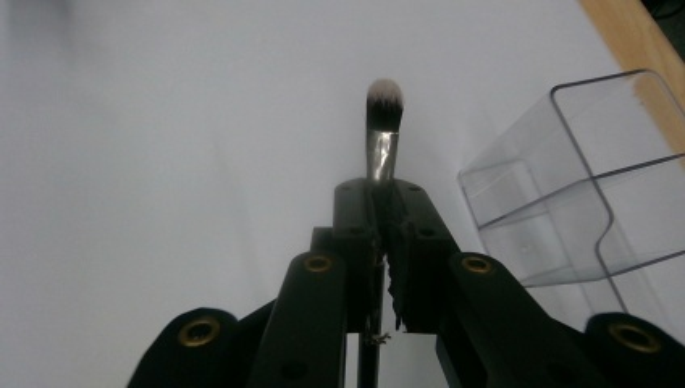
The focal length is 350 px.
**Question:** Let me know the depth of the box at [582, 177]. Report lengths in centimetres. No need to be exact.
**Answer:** 15 centimetres.

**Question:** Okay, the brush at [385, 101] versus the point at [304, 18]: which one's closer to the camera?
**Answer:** The brush at [385, 101].

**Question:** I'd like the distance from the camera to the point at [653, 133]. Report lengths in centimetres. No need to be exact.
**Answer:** 18 centimetres.

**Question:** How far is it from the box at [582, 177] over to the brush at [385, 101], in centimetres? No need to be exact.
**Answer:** 11 centimetres.

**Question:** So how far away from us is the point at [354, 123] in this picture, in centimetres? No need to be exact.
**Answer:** 25 centimetres.

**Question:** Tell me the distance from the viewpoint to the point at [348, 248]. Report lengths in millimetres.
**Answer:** 78 millimetres.

